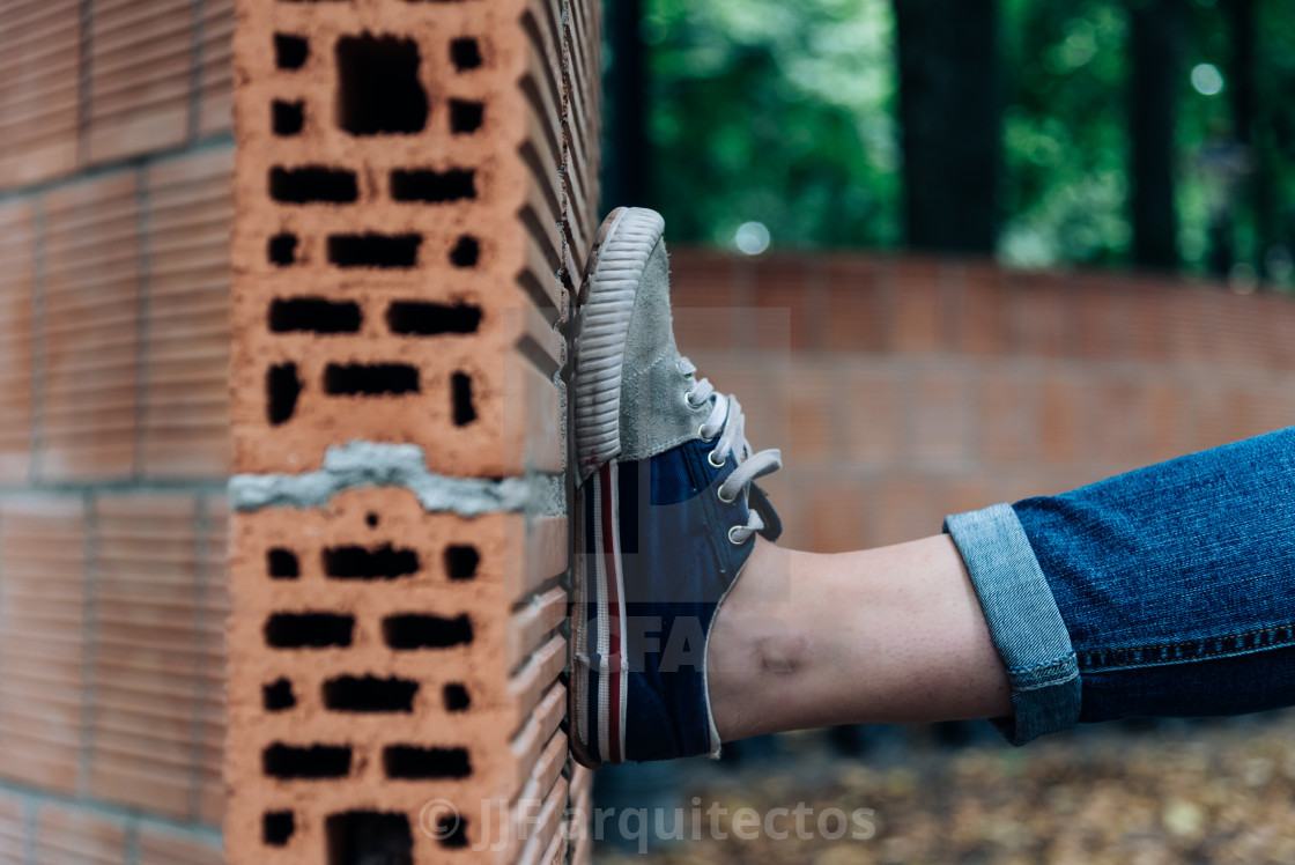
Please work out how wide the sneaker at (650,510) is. 92 mm
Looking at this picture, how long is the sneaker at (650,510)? 260 mm
